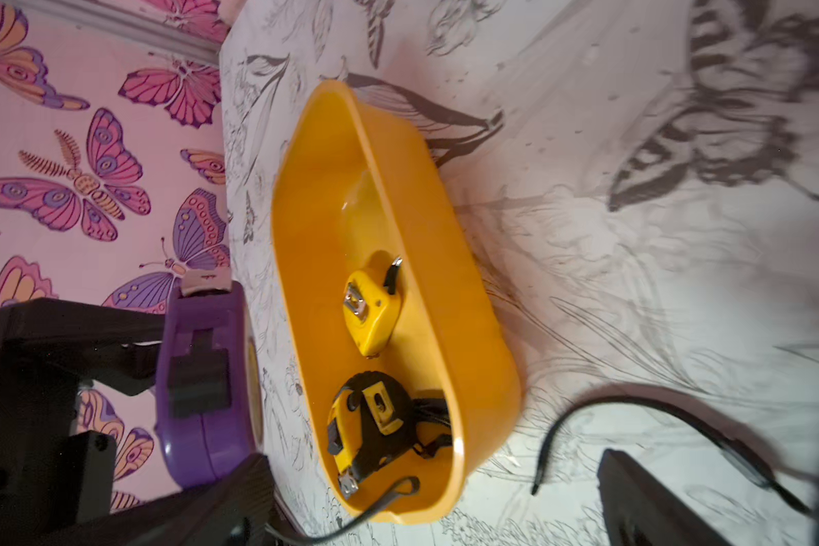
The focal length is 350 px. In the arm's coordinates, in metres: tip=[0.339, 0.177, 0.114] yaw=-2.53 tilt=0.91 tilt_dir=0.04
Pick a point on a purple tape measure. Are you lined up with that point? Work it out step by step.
Purple tape measure: pixel (209, 403)
Where the gripper would land, going straight down: (598, 386)
Offset right in the image ≈ -0.074 m
Offset up in the image ≈ 0.008 m (as if seen from straight overhead; perspective puts the point's pixel below the landing spot)
Image right, in the arm's axes = (cos(yaw), sin(yaw)) = (cos(-2.53), sin(-2.53)) = (-0.819, -0.574)
Image up, in the arm's axes = (-sin(yaw), cos(yaw)) = (0.574, -0.819)
Move = offset right * image right + offset up * image up = -0.074 * (-0.819, -0.574) + 0.008 * (0.574, -0.819) = (0.065, 0.036) m
New position = tip + move = (0.339, 0.177) + (0.065, 0.036) = (0.404, 0.213) m
Length of the move = sqrt(0.065^2 + 0.036^2) = 0.074 m
Lined up (within 0.02 m)? 0.074 >= 0.02, so no
